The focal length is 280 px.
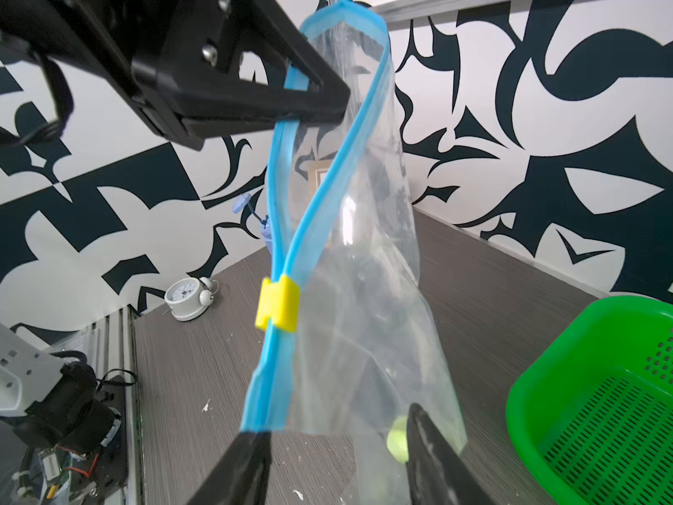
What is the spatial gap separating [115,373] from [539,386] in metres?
0.699

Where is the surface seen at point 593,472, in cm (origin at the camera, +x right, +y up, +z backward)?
(27.1, -21.6, -29.0)

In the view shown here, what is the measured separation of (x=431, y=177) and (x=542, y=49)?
311mm

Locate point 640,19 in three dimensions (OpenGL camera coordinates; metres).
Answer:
(0.343, 0.244, -0.313)

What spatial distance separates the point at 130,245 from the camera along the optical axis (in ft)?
2.201

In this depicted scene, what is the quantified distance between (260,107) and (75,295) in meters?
0.776

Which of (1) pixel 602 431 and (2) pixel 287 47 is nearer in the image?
(2) pixel 287 47

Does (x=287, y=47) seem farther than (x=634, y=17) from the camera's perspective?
No

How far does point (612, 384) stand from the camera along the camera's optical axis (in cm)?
34.4

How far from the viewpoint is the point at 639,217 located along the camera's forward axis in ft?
1.266

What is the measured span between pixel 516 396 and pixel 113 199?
784 millimetres

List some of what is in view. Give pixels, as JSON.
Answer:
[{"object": "yellow slider", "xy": [277, 309]}]

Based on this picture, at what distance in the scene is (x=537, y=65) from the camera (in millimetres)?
411

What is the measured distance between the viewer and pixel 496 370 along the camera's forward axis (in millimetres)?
403

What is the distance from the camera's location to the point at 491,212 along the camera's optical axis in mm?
582

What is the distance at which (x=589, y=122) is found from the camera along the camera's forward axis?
38.9 centimetres

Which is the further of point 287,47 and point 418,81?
point 418,81

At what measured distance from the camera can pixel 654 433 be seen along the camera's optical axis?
0.302 meters
